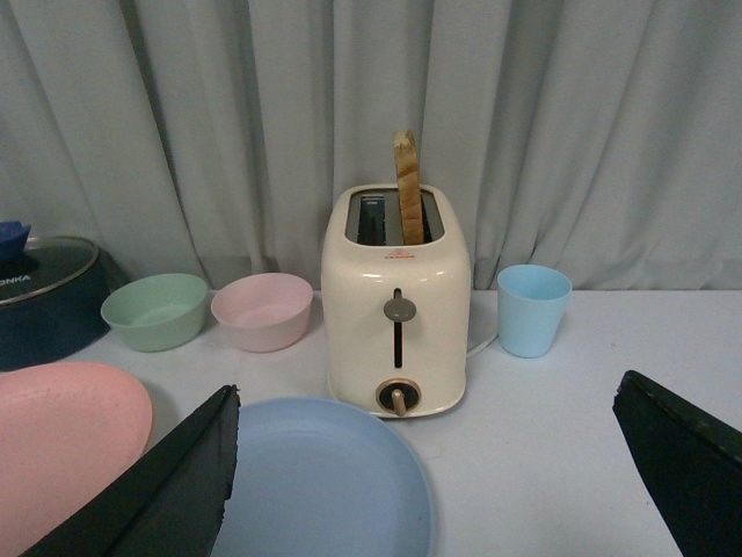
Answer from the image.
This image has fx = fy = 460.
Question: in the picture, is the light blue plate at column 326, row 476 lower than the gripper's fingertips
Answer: Yes.

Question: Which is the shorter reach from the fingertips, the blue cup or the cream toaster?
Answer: It's the cream toaster.

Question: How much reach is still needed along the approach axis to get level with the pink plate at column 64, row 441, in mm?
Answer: Estimated 211 mm.

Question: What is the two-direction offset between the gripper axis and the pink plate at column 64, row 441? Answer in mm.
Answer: To center the pink plate at column 64, row 441 on the tool axis, the gripper moves 288 mm to the left and 263 mm down.

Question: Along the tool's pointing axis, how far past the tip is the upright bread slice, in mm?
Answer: Roughly 327 mm.

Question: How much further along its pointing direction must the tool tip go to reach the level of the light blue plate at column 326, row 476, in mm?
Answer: 174 mm in the pointing direction.

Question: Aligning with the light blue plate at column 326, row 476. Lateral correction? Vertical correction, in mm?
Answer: Correction is 46 mm to the left and 258 mm down.

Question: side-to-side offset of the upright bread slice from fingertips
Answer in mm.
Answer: It's 24 mm to the right.

